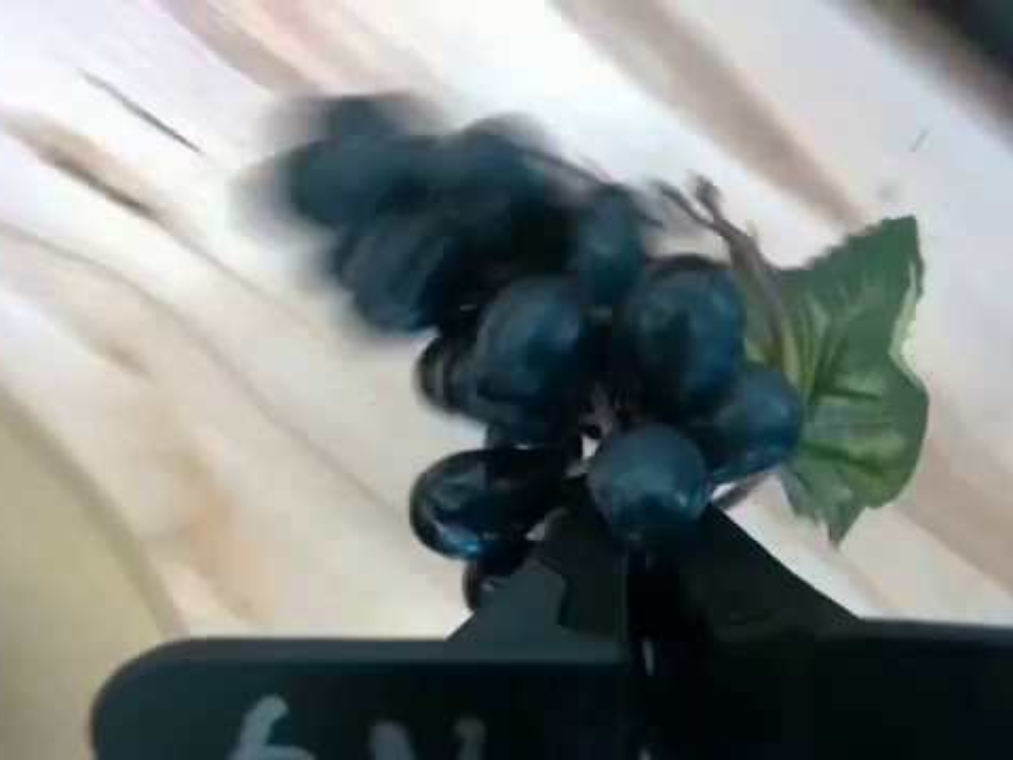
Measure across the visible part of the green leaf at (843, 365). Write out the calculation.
Real size ≈ 6.8 cm
Opposite edges: (827, 255), (865, 507)
Size in pixels = √((865 − 827)² + (507 − 255)²) = 255 px
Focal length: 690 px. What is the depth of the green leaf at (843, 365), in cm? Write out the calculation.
Depth = focal length × real size / size in pixels = 690 × 6.8 / 255 = 18.4 cm
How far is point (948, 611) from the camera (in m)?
0.186
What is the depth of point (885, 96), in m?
0.168
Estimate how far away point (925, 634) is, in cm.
3.6
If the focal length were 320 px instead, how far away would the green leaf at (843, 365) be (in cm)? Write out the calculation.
Depth = focal length × real size / size in pixels = 320 × 6.8 / 255 = 8.5 cm
